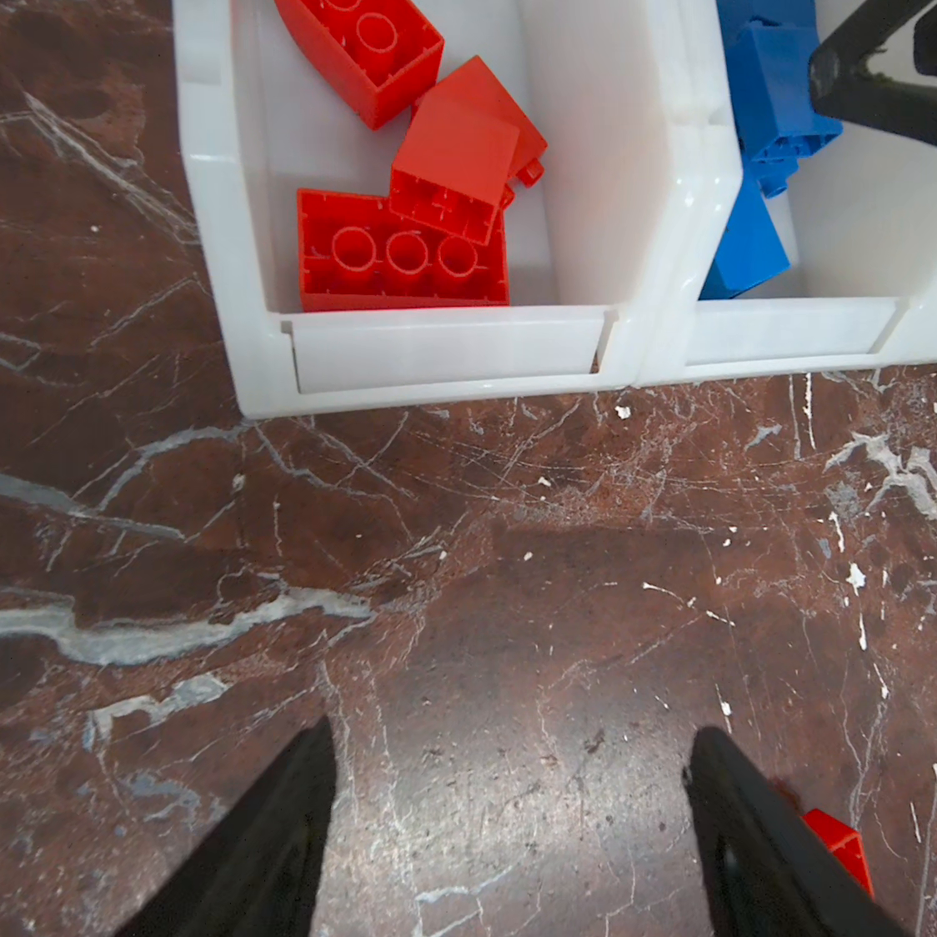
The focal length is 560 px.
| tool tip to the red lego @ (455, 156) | 14.7 cm |
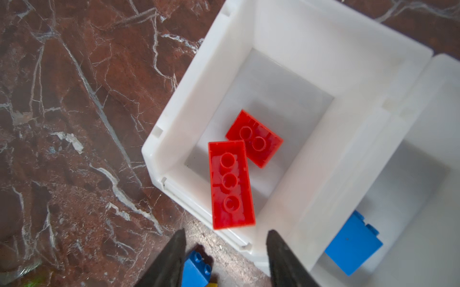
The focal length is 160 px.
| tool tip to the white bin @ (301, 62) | 14.9 cm |
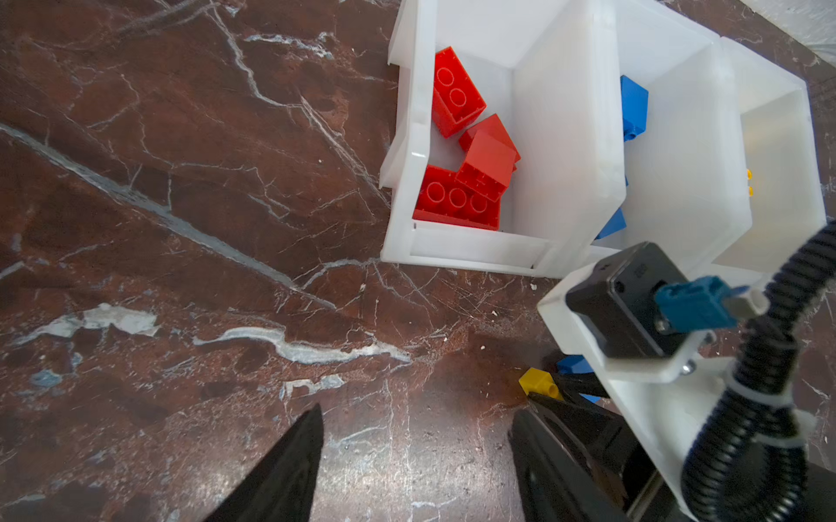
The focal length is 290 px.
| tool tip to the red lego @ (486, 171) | 14.1 cm |
